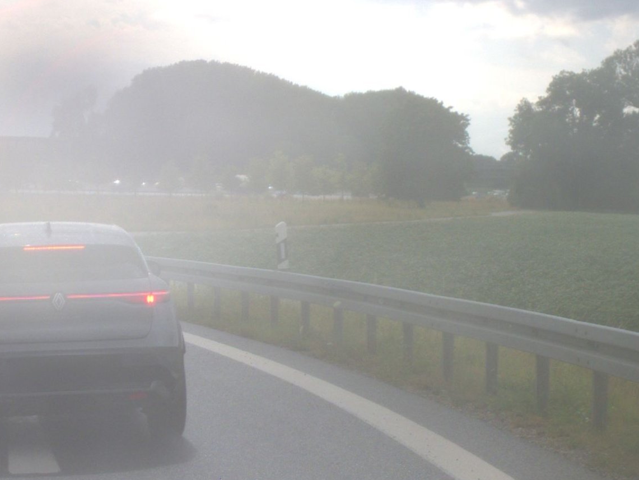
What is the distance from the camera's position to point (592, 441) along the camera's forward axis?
12.7 meters

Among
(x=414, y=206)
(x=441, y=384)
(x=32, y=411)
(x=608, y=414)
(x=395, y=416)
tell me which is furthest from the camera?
(x=414, y=206)

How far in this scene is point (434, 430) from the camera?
43.6 ft

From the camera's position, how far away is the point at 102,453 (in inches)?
465

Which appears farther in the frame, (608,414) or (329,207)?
(329,207)

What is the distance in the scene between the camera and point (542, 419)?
1414 cm

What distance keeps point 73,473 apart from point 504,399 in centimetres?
446

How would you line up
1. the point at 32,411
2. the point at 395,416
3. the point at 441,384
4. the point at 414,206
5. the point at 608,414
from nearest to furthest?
the point at 32,411 < the point at 608,414 < the point at 395,416 < the point at 441,384 < the point at 414,206

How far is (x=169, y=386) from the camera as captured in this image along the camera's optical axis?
11.9m

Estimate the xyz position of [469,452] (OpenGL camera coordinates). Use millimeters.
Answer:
(942, -1331, -12149)

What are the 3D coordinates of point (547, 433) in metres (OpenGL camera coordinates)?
(1.59, -1.33, -13.42)

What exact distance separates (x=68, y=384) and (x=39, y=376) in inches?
11.4

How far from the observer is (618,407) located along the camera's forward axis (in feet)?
42.3

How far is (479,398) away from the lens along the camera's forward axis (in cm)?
1539

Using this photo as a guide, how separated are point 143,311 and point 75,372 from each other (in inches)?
22.0

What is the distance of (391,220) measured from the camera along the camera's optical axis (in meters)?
22.7

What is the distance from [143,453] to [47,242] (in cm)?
143

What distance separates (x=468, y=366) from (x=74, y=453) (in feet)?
19.5

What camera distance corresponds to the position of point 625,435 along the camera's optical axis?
13123mm

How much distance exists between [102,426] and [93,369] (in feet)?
1.16

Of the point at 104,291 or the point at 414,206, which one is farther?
the point at 414,206

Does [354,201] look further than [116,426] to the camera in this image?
Yes

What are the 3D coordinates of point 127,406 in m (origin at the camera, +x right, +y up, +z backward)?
(-1.19, -1.02, -11.83)
